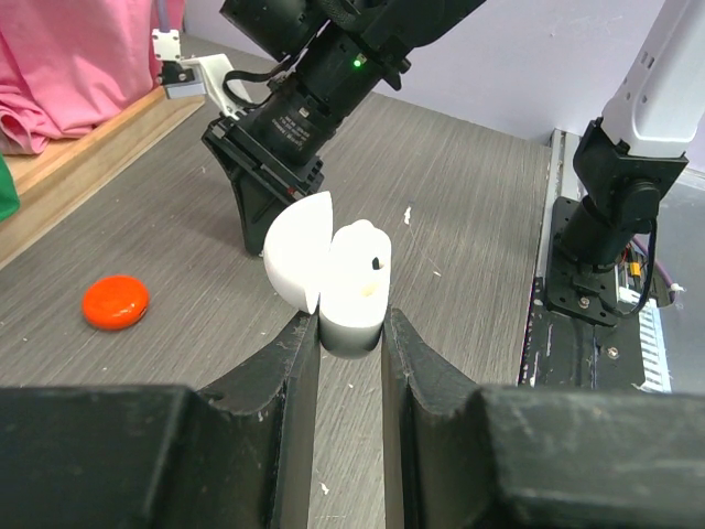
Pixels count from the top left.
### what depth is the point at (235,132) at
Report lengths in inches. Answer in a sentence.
The depth is 13.2 inches.

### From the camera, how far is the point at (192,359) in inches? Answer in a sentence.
The point at (192,359) sits about 13.4 inches away.

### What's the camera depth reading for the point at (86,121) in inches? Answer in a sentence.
That's 19.6 inches.

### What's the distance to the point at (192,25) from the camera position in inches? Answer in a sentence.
It's 32.0 inches away.

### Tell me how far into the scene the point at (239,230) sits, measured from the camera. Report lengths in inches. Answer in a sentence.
It's 17.6 inches away.

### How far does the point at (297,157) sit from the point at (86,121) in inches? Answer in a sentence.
My estimate is 12.3 inches.

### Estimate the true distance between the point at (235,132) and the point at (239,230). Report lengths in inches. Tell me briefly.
roughly 5.3 inches

